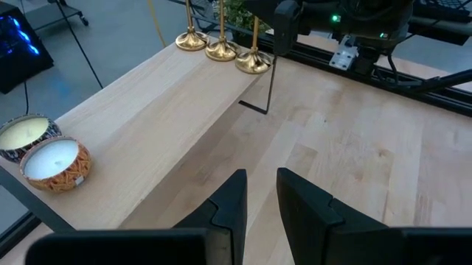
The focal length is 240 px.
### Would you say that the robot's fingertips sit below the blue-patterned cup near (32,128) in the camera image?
yes

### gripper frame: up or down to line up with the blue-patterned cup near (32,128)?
down

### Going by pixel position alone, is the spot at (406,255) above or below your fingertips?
below

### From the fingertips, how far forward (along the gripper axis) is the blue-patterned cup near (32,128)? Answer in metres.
approximately 0.170 metres

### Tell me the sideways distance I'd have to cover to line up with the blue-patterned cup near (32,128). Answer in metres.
left 0.256 metres

